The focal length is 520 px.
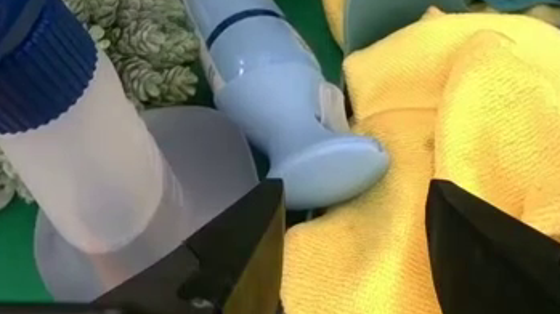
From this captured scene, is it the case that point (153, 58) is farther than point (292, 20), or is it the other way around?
point (292, 20)

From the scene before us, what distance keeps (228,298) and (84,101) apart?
0.09m

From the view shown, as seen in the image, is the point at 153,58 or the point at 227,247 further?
the point at 153,58

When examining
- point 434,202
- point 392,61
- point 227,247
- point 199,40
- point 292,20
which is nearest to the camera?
point 227,247

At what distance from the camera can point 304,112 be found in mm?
238

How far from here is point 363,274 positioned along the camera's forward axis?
197 millimetres

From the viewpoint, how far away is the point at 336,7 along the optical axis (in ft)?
1.22

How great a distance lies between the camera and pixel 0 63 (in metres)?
0.10

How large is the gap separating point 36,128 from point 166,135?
0.08 m

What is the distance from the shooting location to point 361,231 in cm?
21.0

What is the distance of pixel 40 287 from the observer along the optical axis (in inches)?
12.92

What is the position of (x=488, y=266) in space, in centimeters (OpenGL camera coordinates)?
(3.0, -1.6, -7.5)

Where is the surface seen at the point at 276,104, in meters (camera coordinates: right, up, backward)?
(-0.001, 0.025, -0.245)

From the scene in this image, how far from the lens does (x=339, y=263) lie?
20.5 centimetres

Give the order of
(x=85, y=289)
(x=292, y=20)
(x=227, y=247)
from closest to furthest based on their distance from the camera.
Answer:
(x=227, y=247), (x=85, y=289), (x=292, y=20)

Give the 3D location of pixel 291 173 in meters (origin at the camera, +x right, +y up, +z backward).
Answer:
(0.005, -0.007, -0.217)

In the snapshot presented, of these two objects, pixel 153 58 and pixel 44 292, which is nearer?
pixel 153 58

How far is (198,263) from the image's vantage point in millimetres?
70

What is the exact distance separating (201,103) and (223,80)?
2.2 centimetres

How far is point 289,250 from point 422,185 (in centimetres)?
6.0

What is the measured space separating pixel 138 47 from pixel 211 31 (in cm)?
4.8

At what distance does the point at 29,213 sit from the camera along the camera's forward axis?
0.35 metres

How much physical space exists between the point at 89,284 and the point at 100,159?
68 mm
